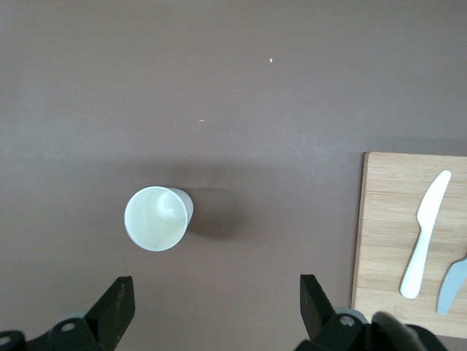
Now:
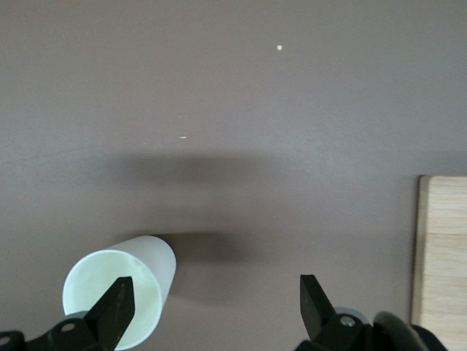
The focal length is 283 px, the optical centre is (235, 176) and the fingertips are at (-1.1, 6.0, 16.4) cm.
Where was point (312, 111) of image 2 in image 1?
[292, 105]
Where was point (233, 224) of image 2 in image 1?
[235, 183]
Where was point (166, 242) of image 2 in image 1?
[187, 193]
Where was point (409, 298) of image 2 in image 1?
[355, 239]
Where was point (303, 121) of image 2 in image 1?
[285, 112]
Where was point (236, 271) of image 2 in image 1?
[235, 216]
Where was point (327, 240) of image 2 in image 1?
[299, 195]
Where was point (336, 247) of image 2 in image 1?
[305, 201]
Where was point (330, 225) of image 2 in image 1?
[302, 185]
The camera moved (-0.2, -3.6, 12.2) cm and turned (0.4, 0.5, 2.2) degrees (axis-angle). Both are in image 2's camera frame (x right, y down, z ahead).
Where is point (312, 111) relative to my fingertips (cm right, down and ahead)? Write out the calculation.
Same point in image 1: (292, 105)
Lens distortion: small
Corrected for the turn = (292, 105) rotated by (-0.4, -0.5, -2.2) degrees = (287, 105)
Parallax in x = 287 - 312 = -25 px
Pixels from centre = 287 - 235 = 52 px
Depth = (focal length * move right - pixels from centre * move ahead) / parallax = (283 * (-0.2) - 52 * 12.2) / (-25) = (-56.6 - 634.4) / (-25) = -691 / (-25) = 27.6 cm
Right of the camera = (x - centre x) * depth / focal length = (312 - 235) * 27.6 / 283 = 7.5 cm
Down from the camera = (y - centre y) * depth / focal length = (111 - 176) * 27.6 / 283 = -6.3 cm
From the fingertips = (right, down, depth) - fingertips = (7.5, -6.3, 27.6) - (-1.1, 6.0, 16.4) = (8.6, -12.3, 11.2) cm
Between the fingers? no
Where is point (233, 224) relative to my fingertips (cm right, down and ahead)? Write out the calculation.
Same point in image 1: (235, 183)
Lens distortion: small
Corrected for the turn = (235, 183) rotated by (-0.4, -0.5, -2.2) degrees = (233, 185)
Parallax in y = 185 - 224 = -39 px
Pixels from centre = 185 - 176 = 9 px
Depth = (focal length * move down - pixels from centre * move ahead) / parallax = (283 * (-3.6) - 9 * 12.2) / (-39) = (-1018.8 - 109.8) / (-39) = -1128.6 / (-39) = 28.9 cm
Right of the camera = (x - centre x) * depth / focal length = (233 - 235) * 28.9 / 283 = -0.2 cm
Down from the camera = (y - centre y) * depth / focal length = (224 - 176) * 28.9 / 283 = 4.9 cm
From the fingertips = (right, down, depth) - fingertips = (-0.2, 4.9, 28.9) - (-1.1, 6.0, 16.4) = (0.9, -1.1, 12.5) cm
Between the fingers? no
